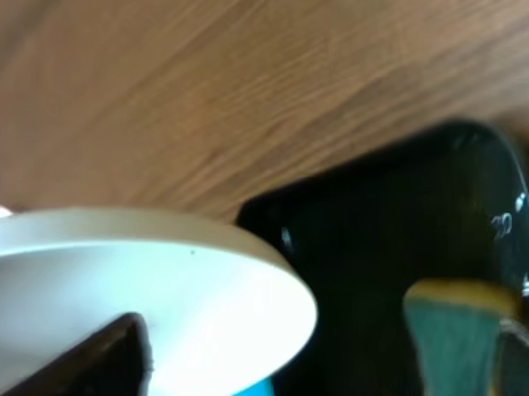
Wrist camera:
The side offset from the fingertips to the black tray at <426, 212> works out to 6 cm right.
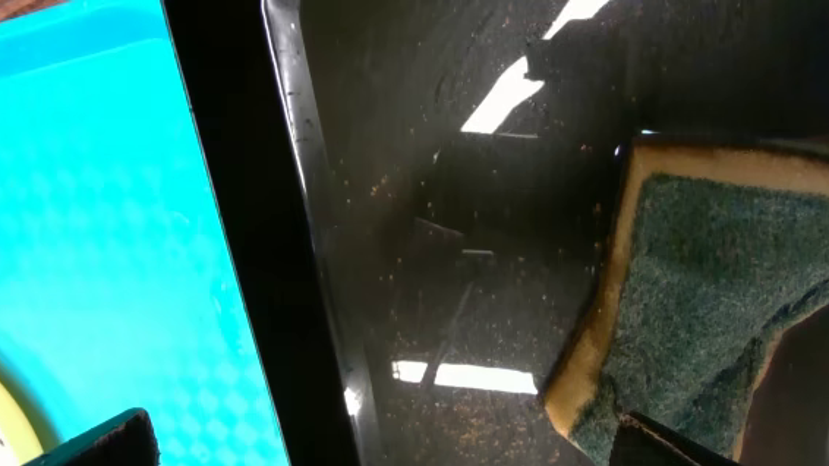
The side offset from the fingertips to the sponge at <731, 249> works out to 8 cm right.
